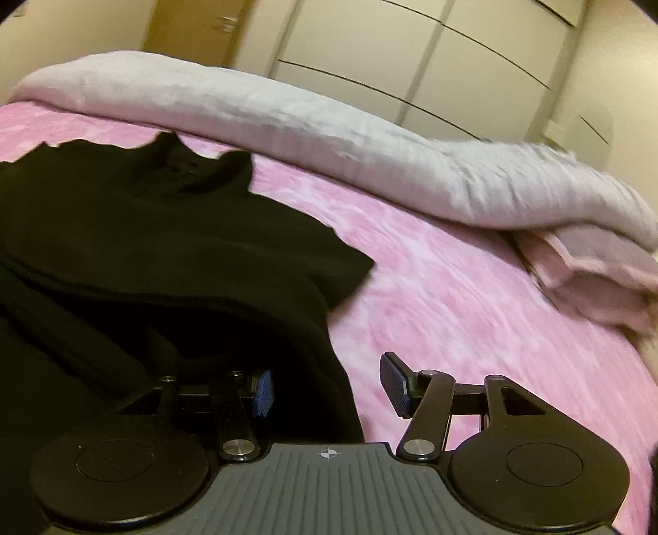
The distance between the lens and the point at column 181, row 194 is 0.32m.
In this image, the depth of the point at column 136, row 96 is roughly 0.47m.
From the viewpoint, the point at column 212, row 131 is farther than the point at column 411, row 251 by approximately 0.08m.
The distance from the point at column 181, row 194 to the point at column 136, row 96 is 0.40m.
The image puts the point at column 561, row 373 at a depth of 0.30m.
Along the camera's viewing axis, the point at column 507, row 323 is 0.35m out.
The real-world distance between the point at column 503, row 273 and the point at column 411, row 251 is approximately 0.21m.
The camera is separated from the point at column 503, row 273 by 0.48m.
